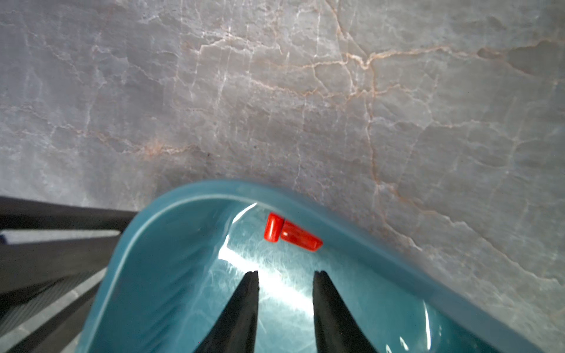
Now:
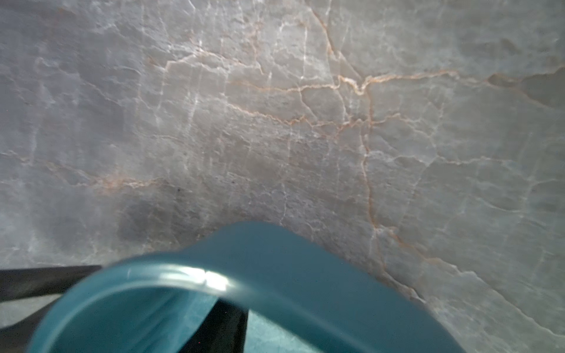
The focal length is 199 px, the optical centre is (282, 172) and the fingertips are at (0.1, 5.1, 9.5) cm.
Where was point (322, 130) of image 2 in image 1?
[332, 100]
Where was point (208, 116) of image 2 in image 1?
[234, 91]
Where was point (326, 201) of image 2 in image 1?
[335, 161]
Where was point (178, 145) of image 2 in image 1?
[208, 116]
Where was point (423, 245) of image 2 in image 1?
[419, 199]
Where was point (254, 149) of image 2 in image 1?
[273, 118]
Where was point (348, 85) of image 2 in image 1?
[355, 61]
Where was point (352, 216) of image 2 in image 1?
[357, 174]
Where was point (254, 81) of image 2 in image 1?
[274, 60]
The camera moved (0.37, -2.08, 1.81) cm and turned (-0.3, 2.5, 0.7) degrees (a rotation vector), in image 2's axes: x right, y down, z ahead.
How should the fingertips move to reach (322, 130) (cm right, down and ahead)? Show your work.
In image 1: (332, 100)
Lens distortion: small, but non-square pixels can throw off triangulation
Depth by eye ≈ 10.1 cm
Right of the camera = (x - centre x) × depth / focal length = (322 - 282) × 10.1 / 199 = 2.0 cm
Down from the camera = (y - centre y) × depth / focal length = (130 - 172) × 10.1 / 199 = -2.1 cm
Offset = (right, down, depth) - fingertips = (2.0, -2.1, 10.1) - (0.1, 5.1, 9.5) = (1.9, -7.2, 0.6) cm
Between the fingers? no
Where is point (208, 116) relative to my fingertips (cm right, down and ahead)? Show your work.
In image 1: (234, 91)
Lens distortion: small, but non-square pixels can throw off triangulation
Depth by eye ≈ 10.9 cm
Right of the camera ≈ -4.1 cm
Down from the camera ≈ -2.9 cm
Offset = (right, down, depth) - fingertips = (-4.1, -2.9, 10.9) - (0.1, 5.1, 9.5) = (-4.2, -8.0, 1.4) cm
Between the fingers? no
